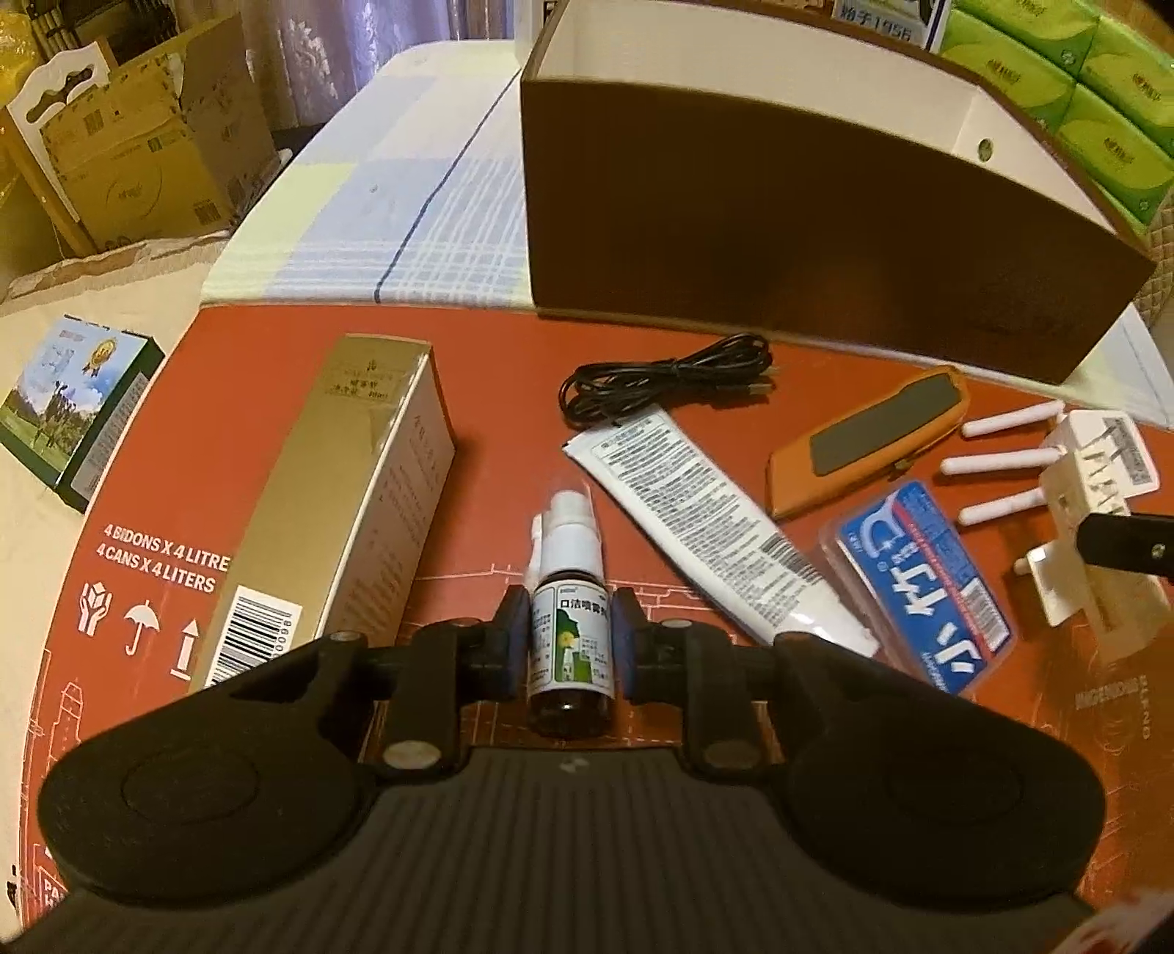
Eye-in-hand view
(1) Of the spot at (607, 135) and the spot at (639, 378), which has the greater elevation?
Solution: the spot at (607, 135)
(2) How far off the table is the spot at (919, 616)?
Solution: 0.035m
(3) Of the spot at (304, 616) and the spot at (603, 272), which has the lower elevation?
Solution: the spot at (603, 272)
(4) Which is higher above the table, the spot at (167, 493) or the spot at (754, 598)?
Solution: the spot at (754, 598)
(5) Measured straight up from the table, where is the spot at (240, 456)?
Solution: 0.000m
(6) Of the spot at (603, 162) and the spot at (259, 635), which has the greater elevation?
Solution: the spot at (603, 162)
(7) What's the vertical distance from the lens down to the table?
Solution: 0.190m
